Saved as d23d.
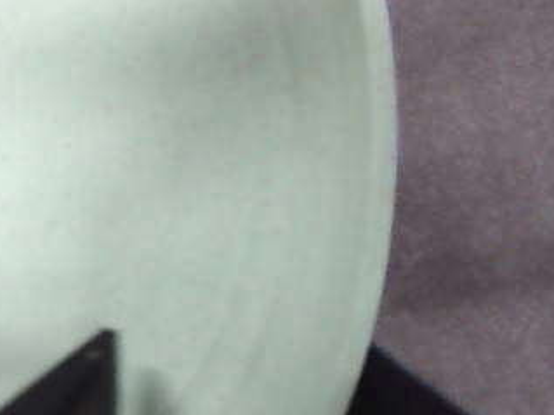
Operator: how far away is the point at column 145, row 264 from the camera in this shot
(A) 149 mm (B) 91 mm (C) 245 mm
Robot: (A) 149 mm
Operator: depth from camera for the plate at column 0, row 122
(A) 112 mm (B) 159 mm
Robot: (B) 159 mm
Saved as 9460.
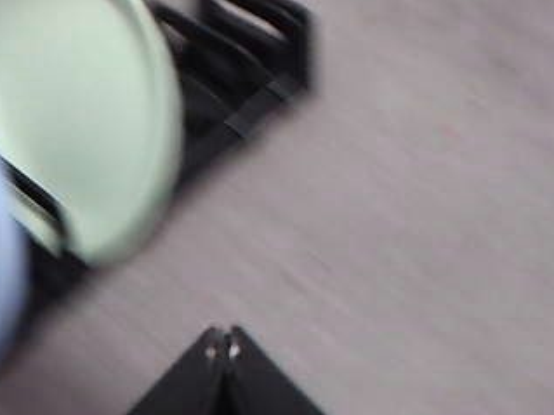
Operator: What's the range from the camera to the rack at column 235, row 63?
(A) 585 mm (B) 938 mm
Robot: (A) 585 mm
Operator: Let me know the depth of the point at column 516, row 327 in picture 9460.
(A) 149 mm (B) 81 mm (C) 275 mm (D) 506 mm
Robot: (D) 506 mm
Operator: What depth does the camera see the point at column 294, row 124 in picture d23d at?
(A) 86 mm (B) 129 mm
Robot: (B) 129 mm
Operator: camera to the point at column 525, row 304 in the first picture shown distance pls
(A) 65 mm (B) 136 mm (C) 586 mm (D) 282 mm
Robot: (D) 282 mm
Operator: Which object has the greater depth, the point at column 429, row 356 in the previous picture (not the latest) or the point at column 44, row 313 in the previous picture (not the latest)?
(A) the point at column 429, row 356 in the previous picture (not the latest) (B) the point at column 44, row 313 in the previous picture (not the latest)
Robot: (A) the point at column 429, row 356 in the previous picture (not the latest)
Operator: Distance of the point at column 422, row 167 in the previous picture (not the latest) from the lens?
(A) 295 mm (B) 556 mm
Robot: (A) 295 mm
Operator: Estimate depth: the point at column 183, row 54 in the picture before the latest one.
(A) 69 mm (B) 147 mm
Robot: (B) 147 mm
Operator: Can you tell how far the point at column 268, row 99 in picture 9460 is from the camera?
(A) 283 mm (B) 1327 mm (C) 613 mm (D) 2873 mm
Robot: (C) 613 mm
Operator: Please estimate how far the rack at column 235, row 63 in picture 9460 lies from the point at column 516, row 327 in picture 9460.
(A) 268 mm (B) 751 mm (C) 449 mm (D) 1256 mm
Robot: (A) 268 mm
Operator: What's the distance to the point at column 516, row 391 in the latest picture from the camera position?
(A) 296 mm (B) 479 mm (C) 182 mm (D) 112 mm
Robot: (B) 479 mm
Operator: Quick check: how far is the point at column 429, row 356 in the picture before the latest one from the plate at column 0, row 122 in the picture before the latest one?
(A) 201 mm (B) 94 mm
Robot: (A) 201 mm
